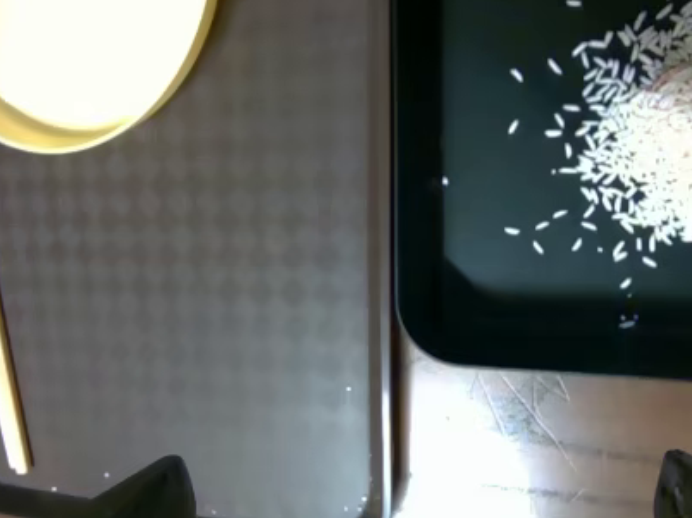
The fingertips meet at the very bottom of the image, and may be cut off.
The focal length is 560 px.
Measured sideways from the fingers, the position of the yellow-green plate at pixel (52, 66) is 19 centimeters to the left.
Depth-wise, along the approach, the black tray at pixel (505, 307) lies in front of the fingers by 15 centimeters.
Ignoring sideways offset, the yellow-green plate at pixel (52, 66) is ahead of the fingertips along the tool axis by 23 centimeters.
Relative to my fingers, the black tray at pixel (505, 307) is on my right.
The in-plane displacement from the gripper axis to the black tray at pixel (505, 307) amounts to 4 centimeters to the right and 4 centimeters down.
